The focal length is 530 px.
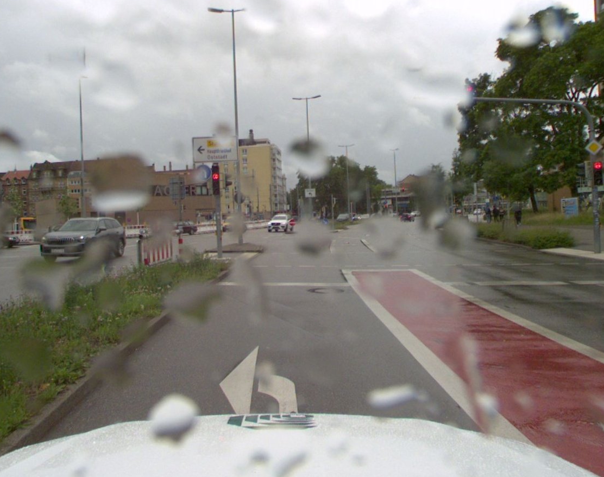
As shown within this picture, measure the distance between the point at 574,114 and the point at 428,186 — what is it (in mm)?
15753

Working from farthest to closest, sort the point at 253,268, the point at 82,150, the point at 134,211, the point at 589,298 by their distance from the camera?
1. the point at 134,211
2. the point at 82,150
3. the point at 253,268
4. the point at 589,298

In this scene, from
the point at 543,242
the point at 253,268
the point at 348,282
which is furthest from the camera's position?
the point at 543,242

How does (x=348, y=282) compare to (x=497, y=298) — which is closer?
(x=497, y=298)

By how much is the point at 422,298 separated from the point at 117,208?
5910cm

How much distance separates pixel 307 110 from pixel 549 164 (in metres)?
21.8

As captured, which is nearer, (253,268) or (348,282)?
(348,282)

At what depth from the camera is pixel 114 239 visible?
834 inches

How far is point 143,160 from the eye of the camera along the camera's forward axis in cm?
1881

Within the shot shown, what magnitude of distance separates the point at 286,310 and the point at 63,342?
372cm

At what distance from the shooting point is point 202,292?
10349 millimetres

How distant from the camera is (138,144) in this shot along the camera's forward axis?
60.8 feet

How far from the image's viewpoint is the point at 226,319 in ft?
25.4

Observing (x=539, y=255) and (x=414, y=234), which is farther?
(x=414, y=234)

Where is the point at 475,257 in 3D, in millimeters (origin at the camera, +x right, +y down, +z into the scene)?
(5945, 617, 18882)

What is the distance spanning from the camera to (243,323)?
745 centimetres

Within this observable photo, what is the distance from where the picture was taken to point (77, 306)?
7.34 metres

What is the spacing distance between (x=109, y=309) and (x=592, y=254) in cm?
1685

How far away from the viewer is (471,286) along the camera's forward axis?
1126cm

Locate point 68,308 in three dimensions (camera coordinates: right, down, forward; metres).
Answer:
(-3.02, 0.88, 6.61)

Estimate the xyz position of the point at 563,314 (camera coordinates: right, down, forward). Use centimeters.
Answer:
(380, 109, 811)

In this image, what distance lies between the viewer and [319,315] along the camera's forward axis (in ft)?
26.6

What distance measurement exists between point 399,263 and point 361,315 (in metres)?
8.79
